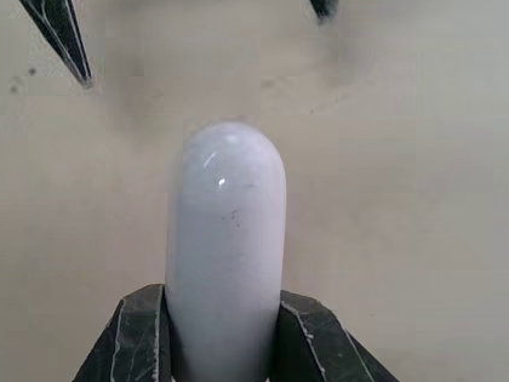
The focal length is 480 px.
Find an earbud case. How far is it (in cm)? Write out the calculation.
Position in the image: (226, 245)
Endpoints: (166, 258), (282, 266)
Size in pixels = √((282 − 166)² + (266 − 258)²) = 116 px
Actual size ≈ 2.0 cm
Distance = focal length × actual size ÷ size in pixels = 480 × 2.0 ÷ 116 = 8.3 cm
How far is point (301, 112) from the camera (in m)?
0.158
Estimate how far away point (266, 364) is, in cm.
8.4
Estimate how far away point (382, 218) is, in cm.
14.8
